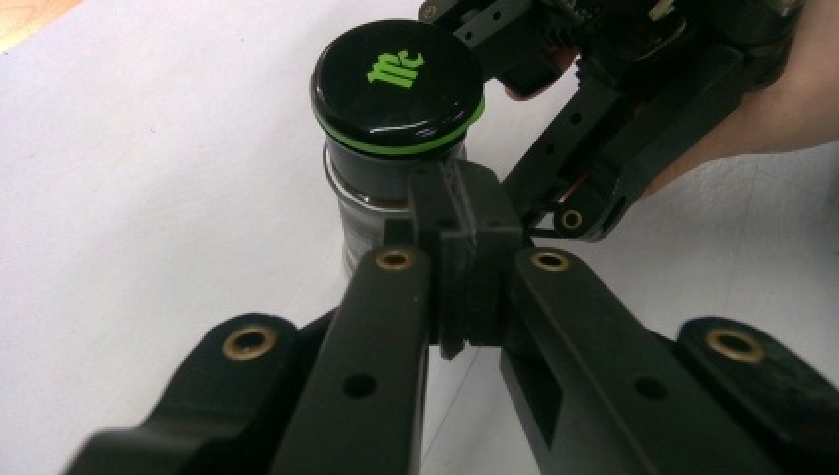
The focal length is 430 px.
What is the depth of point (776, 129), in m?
0.117
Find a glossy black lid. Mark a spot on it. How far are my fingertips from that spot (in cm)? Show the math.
Where the fingertips would meet: at (438, 219), depth ≈ 10.8 cm
Glossy black lid: at (396, 84), depth ≈ 9.6 cm
Ahead = object depth − fingertip depth = 9.6 − 10.8 = -1.2 cm
Right of the fingertips ≈ -1.0 cm
Down from the fingertips ≈ -3.0 cm
Total distance = √(ahead² + right² + down²) = √((-1.2)² + (-1.0)² + (-3.0)²) = 3.4 cm
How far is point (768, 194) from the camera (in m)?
0.227
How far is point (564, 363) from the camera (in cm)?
6.1
